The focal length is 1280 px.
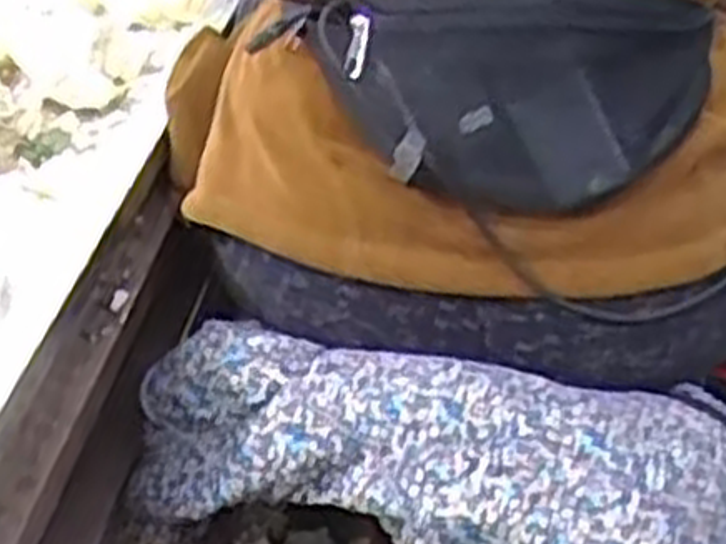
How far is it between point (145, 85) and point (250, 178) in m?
0.41

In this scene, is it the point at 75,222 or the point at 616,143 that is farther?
the point at 75,222

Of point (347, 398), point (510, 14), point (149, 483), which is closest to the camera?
point (510, 14)

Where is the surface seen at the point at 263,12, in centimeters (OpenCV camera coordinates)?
(-6.9, -18.2, 90.1)

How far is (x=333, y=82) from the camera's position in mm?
812

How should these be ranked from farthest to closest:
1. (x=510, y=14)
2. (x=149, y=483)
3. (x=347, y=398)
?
(x=149, y=483) → (x=347, y=398) → (x=510, y=14)

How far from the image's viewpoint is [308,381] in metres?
0.84

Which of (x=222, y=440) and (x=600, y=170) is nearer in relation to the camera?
(x=600, y=170)

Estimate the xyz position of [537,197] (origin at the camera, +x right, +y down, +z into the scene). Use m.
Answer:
(0.107, -0.046, 0.779)

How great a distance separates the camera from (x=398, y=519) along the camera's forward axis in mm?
781

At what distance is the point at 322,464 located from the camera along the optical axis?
0.82m

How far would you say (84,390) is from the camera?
837 millimetres

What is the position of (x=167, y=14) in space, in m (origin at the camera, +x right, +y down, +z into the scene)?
(-0.213, -0.282, 1.414)

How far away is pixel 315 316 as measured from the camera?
89.0 cm

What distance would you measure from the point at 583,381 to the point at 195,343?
27.3 centimetres

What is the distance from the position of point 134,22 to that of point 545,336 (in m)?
0.77

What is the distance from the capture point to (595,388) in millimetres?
851

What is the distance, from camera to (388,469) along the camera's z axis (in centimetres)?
78.8

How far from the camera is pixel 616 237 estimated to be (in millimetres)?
809

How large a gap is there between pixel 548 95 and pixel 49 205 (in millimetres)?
462

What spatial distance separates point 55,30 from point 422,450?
0.65m

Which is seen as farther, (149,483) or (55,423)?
(149,483)

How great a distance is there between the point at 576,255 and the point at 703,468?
15.6 cm
